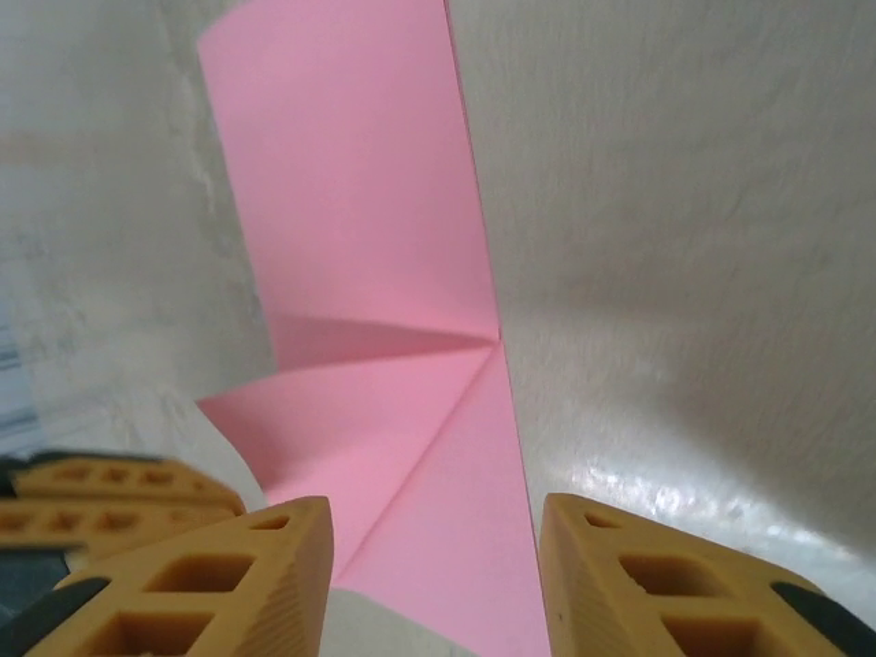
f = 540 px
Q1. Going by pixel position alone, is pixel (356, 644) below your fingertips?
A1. Yes.

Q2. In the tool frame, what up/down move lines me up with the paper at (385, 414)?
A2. Down 0.025m.

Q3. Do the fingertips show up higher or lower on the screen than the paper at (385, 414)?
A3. Lower.

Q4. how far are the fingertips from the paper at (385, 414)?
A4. Roughly 0.071m.

